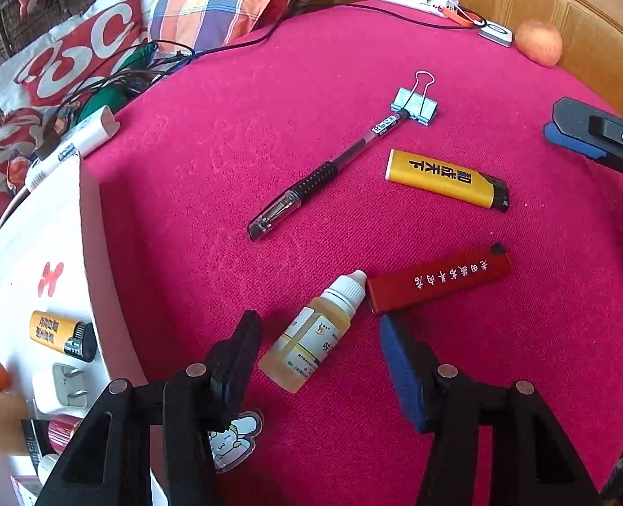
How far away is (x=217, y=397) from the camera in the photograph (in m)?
0.069

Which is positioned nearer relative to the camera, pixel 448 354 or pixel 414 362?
pixel 414 362

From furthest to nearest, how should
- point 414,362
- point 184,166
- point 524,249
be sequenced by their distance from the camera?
1. point 184,166
2. point 524,249
3. point 414,362

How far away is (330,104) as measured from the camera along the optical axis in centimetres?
19.9

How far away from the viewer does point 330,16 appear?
1.020ft

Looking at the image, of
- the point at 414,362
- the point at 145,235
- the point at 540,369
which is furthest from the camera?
the point at 145,235

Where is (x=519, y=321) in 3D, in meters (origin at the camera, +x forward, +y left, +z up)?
(0.115, -0.112, -0.038)

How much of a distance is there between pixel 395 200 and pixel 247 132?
0.120 meters

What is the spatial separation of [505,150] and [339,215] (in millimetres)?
151

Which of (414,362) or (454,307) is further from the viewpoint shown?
(454,307)

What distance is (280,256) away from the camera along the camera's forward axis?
144 millimetres

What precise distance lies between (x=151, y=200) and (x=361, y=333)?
0.537 feet

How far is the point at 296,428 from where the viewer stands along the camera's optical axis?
10.6 centimetres

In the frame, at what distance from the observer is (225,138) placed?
7.49 inches

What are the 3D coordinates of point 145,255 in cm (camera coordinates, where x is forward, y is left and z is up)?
(15.1, 10.4, -0.2)

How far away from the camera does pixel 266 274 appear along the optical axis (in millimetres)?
140

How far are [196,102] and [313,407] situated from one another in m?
0.265

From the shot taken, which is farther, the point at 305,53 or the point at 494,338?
the point at 305,53

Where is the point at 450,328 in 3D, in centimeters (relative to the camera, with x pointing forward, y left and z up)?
(12.0, -6.8, -3.7)

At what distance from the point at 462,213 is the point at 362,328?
91 mm

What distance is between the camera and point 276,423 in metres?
0.107

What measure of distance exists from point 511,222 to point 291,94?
19.8 cm

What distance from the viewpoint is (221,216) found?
158 millimetres
